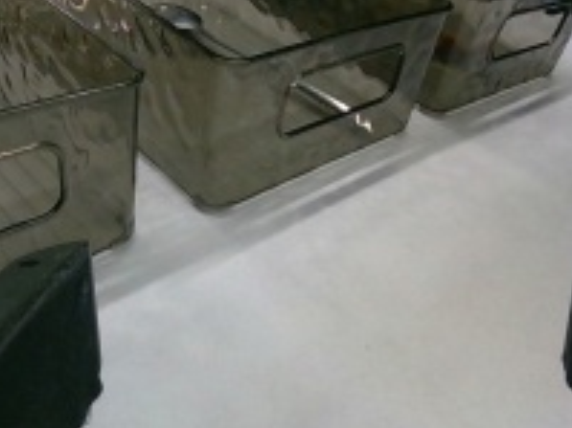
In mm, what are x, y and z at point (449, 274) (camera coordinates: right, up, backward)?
(73, -27, -279)

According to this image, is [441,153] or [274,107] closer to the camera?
[274,107]

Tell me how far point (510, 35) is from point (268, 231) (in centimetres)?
21.5

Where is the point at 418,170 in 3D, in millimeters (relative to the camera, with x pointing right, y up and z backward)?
(72, 23, -340)

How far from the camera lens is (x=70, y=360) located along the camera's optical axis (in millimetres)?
87

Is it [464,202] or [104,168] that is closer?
[104,168]

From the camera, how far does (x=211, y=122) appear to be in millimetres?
251

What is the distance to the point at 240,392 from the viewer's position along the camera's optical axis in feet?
0.700

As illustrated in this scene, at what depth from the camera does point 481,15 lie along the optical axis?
0.349m

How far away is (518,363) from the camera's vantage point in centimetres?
24.5

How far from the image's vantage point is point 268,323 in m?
0.239

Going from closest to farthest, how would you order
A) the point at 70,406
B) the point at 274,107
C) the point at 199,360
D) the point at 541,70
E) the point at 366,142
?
the point at 70,406 → the point at 199,360 → the point at 274,107 → the point at 366,142 → the point at 541,70

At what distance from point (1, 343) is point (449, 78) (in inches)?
13.50

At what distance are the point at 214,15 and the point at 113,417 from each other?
324 millimetres

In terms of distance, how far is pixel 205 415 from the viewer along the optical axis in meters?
0.204

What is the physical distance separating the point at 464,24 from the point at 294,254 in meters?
0.176

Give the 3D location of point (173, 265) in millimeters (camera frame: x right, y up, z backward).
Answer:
(-46, -21, -253)

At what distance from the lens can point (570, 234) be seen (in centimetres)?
31.9

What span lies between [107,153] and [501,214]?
20.2 cm

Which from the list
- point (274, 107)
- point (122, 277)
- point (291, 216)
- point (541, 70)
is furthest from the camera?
point (541, 70)

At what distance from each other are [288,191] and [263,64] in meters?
0.078

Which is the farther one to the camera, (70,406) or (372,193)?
(372,193)

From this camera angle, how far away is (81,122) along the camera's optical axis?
20.7cm
